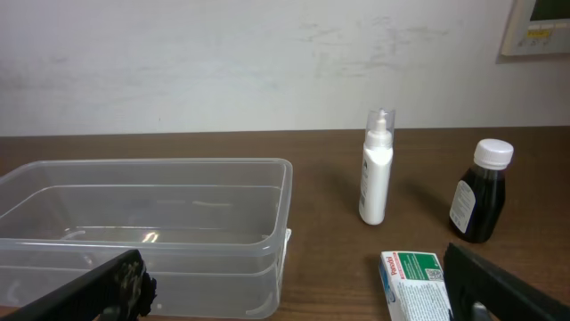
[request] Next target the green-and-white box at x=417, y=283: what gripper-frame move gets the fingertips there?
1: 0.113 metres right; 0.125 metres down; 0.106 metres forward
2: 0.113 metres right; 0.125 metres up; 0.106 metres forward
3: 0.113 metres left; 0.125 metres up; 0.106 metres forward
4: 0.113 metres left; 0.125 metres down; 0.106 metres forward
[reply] 1
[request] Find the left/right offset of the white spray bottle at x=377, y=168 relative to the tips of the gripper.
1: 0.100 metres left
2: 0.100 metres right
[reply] 2
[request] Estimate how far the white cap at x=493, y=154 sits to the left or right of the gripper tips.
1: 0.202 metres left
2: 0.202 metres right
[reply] 2
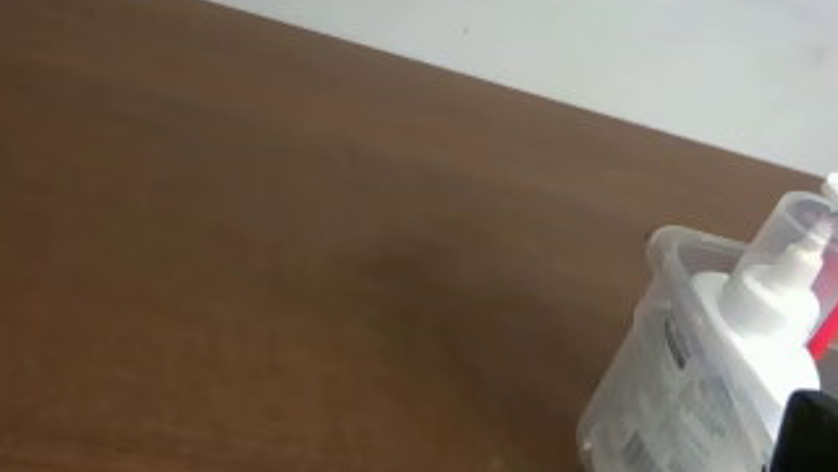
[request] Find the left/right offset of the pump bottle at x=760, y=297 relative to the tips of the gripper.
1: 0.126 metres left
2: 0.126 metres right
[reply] 2
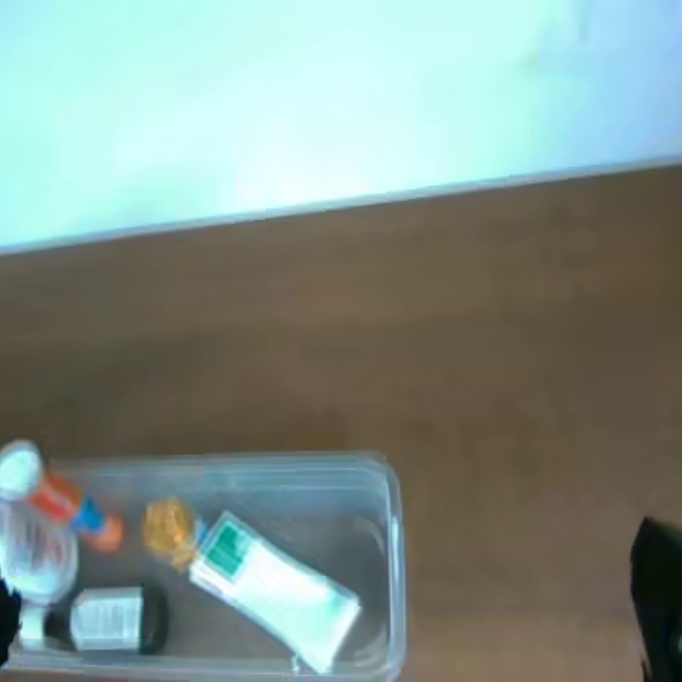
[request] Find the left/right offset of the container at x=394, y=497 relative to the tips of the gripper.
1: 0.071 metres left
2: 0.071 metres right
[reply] 2
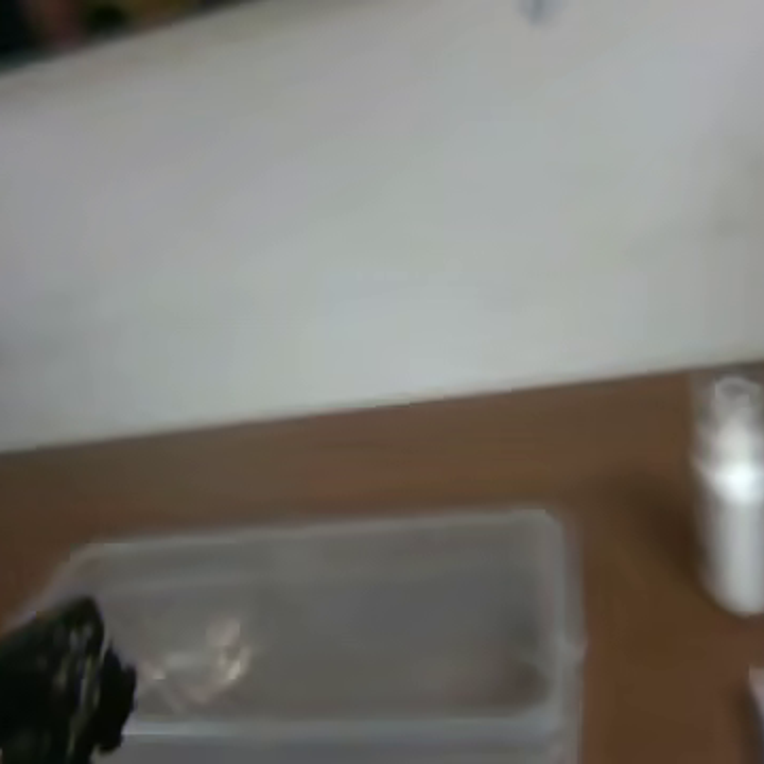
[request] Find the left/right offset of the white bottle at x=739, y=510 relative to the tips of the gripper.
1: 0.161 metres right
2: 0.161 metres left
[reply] 1
